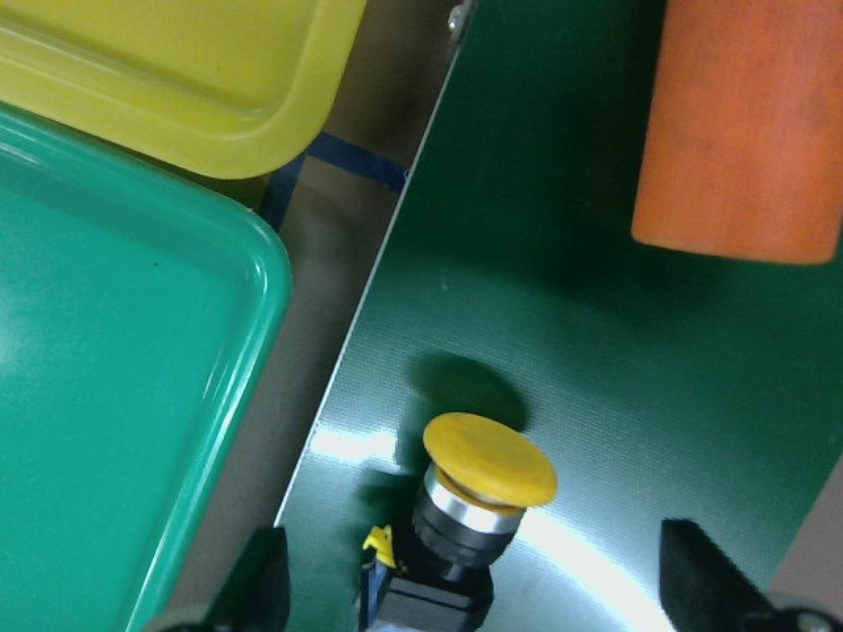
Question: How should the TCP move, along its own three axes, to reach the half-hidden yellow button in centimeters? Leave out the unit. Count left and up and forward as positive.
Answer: -0.6, 1.9, 0.3

